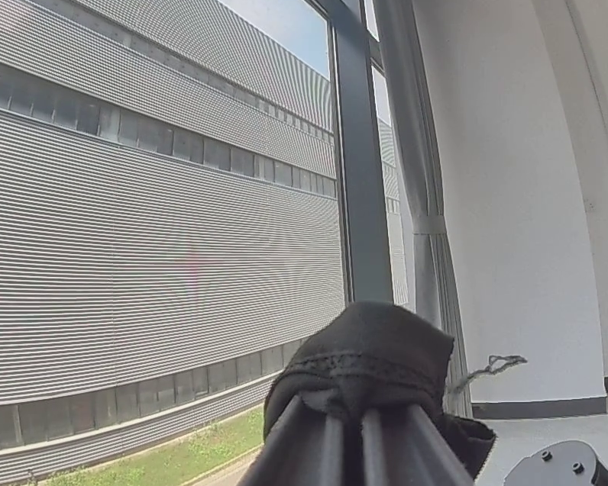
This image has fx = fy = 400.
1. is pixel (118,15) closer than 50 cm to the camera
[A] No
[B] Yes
[A] No
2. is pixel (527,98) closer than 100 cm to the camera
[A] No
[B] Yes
[A] No
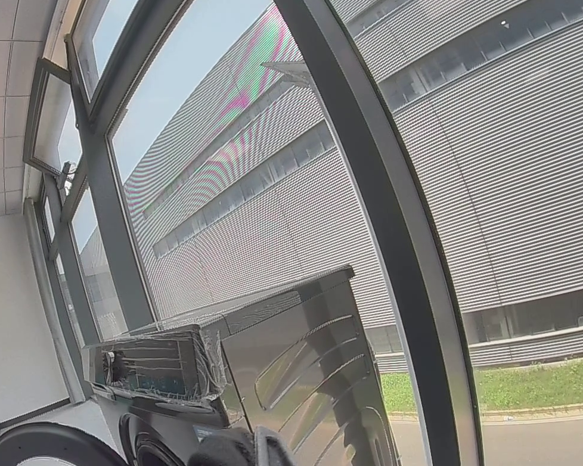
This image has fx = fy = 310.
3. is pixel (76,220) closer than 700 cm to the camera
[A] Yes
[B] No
[A] Yes
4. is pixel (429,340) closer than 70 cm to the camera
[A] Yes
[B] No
[A] Yes
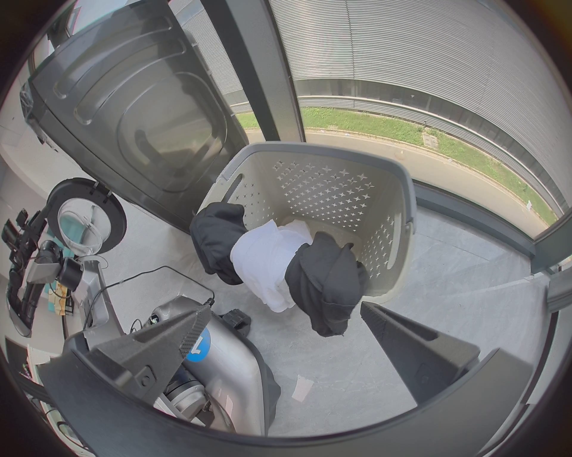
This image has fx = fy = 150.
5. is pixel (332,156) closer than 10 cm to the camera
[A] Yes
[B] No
[B] No
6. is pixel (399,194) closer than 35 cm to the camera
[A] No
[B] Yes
[B] Yes
